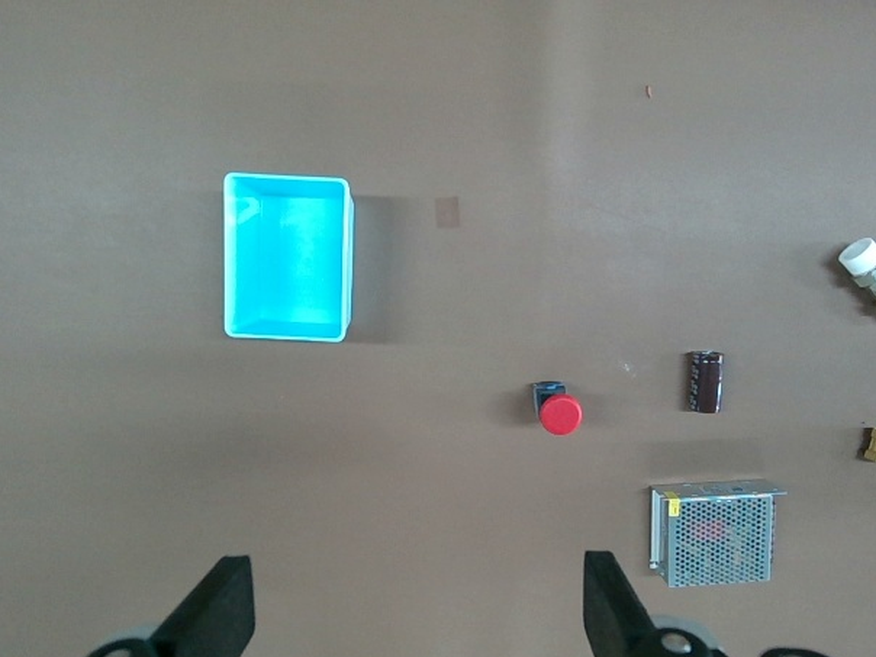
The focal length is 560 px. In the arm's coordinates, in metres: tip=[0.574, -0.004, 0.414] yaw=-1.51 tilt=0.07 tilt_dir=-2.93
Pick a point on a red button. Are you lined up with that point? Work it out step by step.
Red button: pixel (560, 412)
Where the gripper would land: (443, 352)
Error right in the image ≈ 0.107 m
Error up in the image ≈ -0.047 m
Image right, in the arm's axes = (cos(yaw), sin(yaw)) = (cos(-1.51), sin(-1.51)) = (0.061, -0.998)
Image up, in the arm's axes = (-sin(yaw), cos(yaw)) = (0.998, 0.061)
Move = error right · image right + error up · image up = 0.107 · (0.061, -0.998) + (-0.047) · (0.998, 0.061) = (-0.040, -0.110) m
Goal = tip + move = (0.574, -0.004) + (-0.040, -0.110) = (0.534, -0.114) m
Length of the move = √((-0.040)² + (-0.110)²) = 0.117 m
Lined up (within 0.02 m)? 0.117 ≥ 0.02, so no
